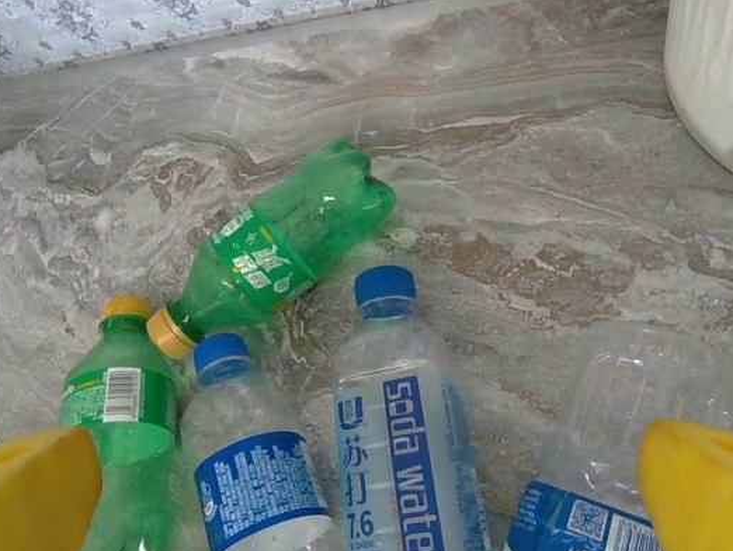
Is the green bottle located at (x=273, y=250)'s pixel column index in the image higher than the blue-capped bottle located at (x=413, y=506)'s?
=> no
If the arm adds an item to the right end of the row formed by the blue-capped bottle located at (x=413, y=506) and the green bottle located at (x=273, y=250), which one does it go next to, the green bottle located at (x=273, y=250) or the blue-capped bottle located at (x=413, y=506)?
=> the blue-capped bottle
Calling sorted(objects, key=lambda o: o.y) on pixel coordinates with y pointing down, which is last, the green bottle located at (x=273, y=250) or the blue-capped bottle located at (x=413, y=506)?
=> the blue-capped bottle
